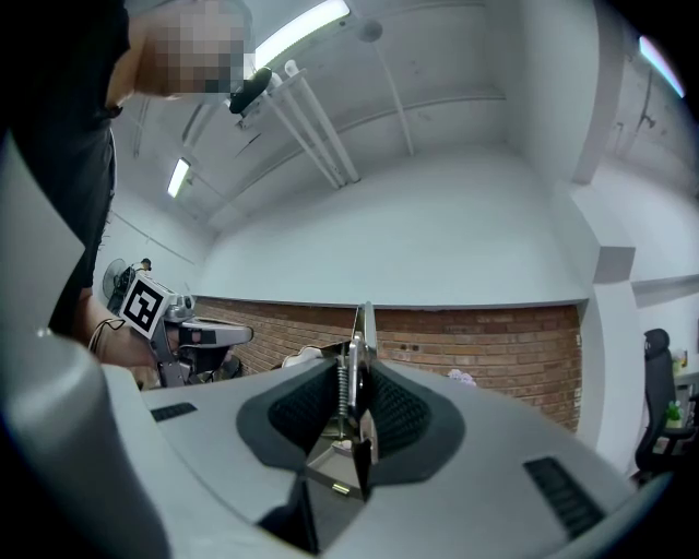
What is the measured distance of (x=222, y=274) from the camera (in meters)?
2.28

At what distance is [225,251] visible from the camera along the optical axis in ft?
8.65

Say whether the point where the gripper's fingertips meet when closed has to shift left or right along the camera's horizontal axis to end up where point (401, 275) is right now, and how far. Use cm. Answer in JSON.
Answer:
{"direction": "right", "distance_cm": 31.0}

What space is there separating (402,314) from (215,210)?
4017mm

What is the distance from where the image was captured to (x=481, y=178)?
1.02m

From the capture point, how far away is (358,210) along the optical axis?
143.2cm

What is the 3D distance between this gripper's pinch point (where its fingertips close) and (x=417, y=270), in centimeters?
96.0

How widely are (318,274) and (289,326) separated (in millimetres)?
541

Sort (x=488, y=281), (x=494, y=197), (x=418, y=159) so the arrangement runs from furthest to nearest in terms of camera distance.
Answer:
1. (x=418, y=159)
2. (x=494, y=197)
3. (x=488, y=281)

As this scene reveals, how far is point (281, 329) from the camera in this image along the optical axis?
55.46 inches

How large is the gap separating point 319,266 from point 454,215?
1096 millimetres

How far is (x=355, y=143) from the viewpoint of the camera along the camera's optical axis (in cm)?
153.4

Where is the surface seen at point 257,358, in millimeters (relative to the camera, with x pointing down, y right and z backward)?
(771, -929, -1389)

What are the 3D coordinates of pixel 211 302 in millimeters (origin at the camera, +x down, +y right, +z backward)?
(416, -2523, -2408)

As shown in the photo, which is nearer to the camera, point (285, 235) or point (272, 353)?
point (272, 353)

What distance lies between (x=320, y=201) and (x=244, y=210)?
1996mm

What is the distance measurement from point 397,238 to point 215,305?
2932mm

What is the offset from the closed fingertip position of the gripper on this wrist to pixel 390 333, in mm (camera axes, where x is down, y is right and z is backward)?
(287, 246, -891)

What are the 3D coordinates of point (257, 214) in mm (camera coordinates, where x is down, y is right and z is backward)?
(-1163, -1697, -2589)

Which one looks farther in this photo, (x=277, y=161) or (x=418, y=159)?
(x=277, y=161)

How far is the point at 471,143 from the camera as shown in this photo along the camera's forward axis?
4.018 ft

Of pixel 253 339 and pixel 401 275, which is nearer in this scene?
pixel 401 275

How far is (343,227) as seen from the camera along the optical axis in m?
1.42

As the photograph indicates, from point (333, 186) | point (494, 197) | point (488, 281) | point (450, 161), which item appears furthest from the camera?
point (333, 186)

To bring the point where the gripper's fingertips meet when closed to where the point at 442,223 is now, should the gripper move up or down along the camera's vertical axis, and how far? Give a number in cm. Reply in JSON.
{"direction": "up", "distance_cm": 44.2}

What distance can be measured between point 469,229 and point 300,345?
1.49 m

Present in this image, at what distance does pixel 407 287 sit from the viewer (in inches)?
37.37
